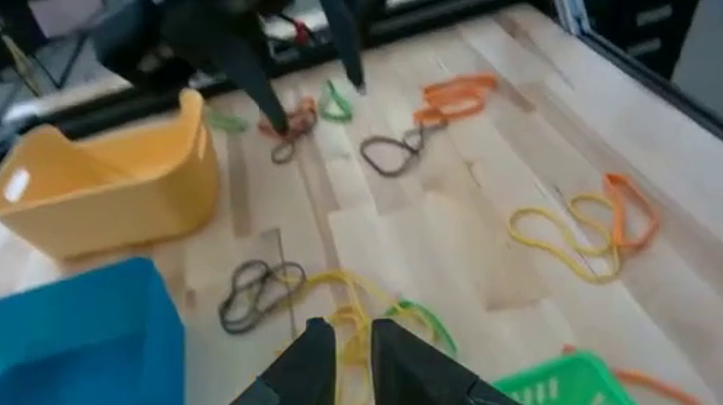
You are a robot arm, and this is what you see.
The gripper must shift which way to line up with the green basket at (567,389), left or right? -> Right
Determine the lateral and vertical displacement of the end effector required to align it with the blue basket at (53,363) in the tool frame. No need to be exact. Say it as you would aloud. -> Left: twenty-two centimetres / down: fifteen centimetres
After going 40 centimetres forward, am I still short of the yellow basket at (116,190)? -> Nope
